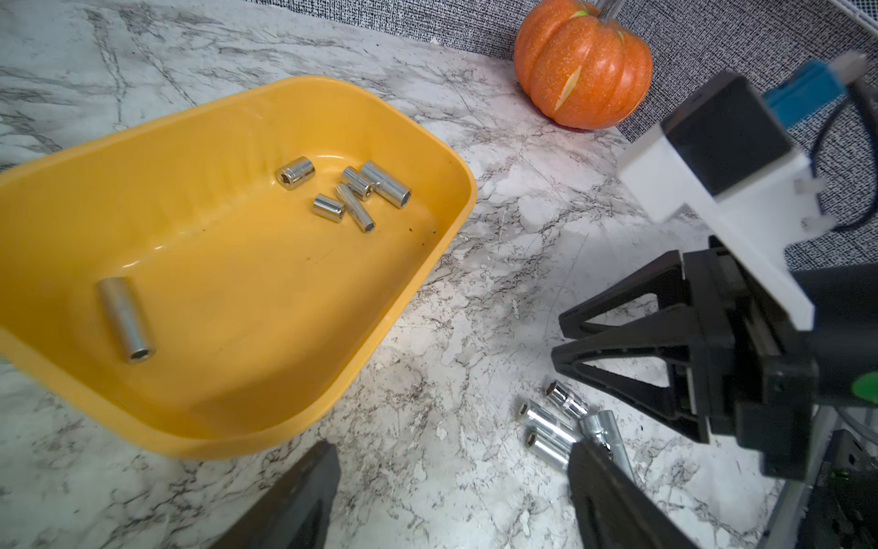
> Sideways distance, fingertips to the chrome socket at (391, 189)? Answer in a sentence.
Seen from the wrist camera, the chrome socket at (391, 189) is offset from the fingertips by 1.9 inches left.
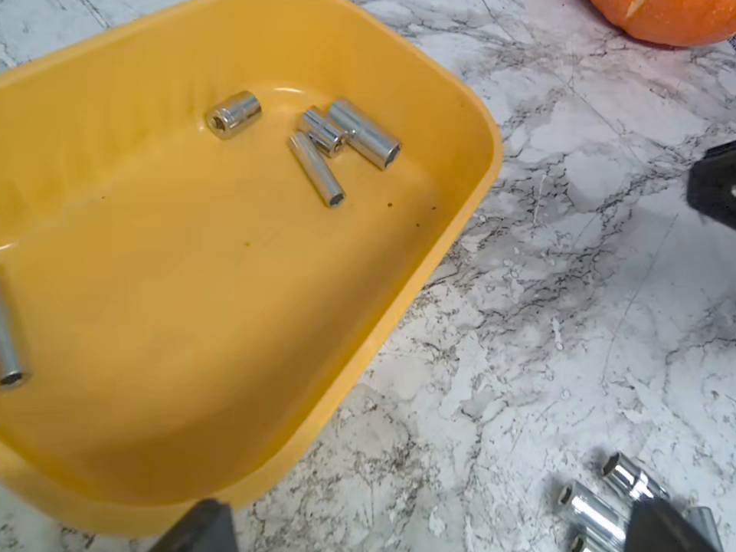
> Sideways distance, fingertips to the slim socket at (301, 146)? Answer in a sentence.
Seen from the wrist camera, the slim socket at (301, 146) is offset from the fingertips by 2.5 inches left.
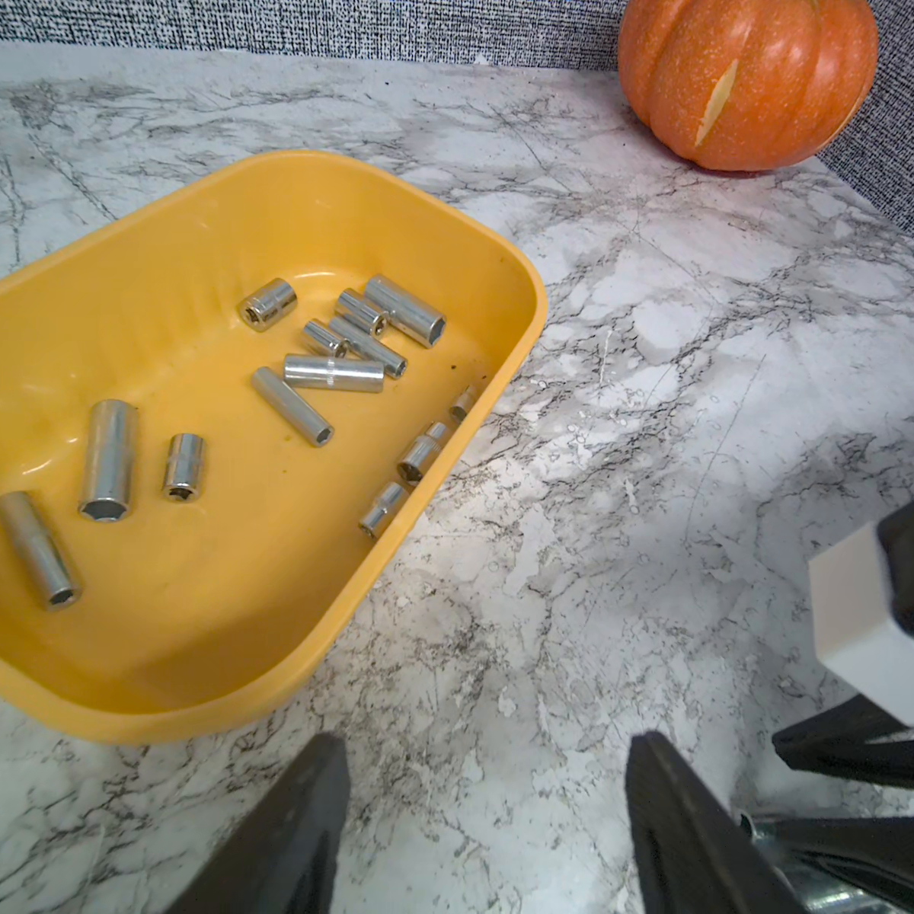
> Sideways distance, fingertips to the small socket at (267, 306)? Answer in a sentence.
Seen from the wrist camera, the small socket at (267, 306) is offset from the fingertips by 4.2 inches left.
